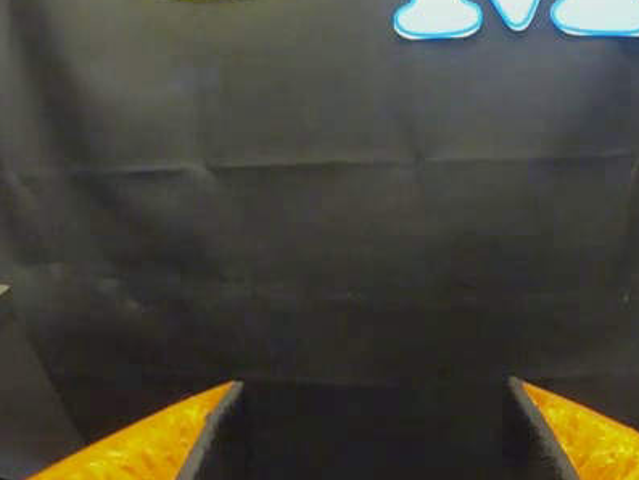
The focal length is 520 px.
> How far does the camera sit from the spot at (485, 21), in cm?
53.9
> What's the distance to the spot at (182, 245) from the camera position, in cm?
72.0
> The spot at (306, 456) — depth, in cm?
83.2
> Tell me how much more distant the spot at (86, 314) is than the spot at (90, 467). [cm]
67.2
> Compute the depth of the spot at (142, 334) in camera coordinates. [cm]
77.7
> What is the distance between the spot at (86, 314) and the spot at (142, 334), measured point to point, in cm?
10.2
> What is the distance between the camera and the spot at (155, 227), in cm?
71.7
